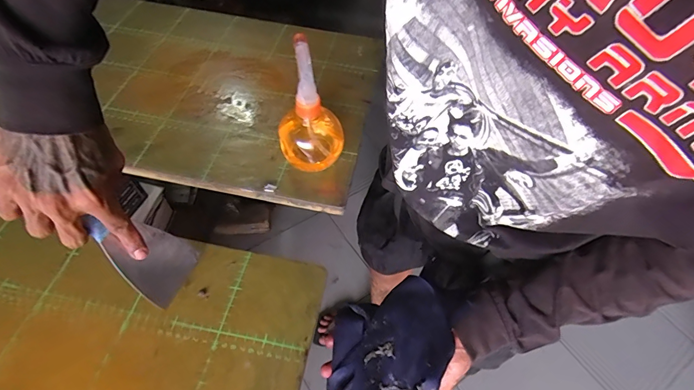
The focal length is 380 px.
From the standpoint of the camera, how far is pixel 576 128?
270mm

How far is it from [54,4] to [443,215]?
0.41 m

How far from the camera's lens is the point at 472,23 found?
28.1 centimetres

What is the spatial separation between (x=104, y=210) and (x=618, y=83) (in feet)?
1.32

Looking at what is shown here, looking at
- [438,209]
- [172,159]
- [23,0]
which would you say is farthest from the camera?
[172,159]

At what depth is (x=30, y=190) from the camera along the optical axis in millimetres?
314

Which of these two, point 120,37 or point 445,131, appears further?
point 120,37

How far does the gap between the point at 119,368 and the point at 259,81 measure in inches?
17.87

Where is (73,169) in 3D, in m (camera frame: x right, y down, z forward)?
(-0.226, -0.021, 0.319)

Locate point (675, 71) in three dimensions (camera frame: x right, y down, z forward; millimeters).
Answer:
(170, -63, 194)

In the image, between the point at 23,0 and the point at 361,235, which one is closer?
the point at 23,0

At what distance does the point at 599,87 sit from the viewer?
0.23 meters

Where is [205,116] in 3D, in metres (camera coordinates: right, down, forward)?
(-0.221, -0.122, 0.601)

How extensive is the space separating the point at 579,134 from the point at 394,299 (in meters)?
0.28

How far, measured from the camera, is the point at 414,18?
0.906ft

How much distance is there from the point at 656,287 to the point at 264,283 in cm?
39.7

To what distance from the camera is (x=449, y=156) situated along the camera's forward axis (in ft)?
1.34

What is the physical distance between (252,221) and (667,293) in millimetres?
1251

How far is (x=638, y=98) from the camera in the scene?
0.723ft

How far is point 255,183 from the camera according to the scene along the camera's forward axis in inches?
21.16

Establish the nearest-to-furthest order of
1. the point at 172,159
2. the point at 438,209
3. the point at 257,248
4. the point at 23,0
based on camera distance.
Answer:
the point at 23,0 < the point at 438,209 < the point at 172,159 < the point at 257,248

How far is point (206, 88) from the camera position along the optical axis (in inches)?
24.77

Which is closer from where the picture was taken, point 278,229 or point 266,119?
point 266,119
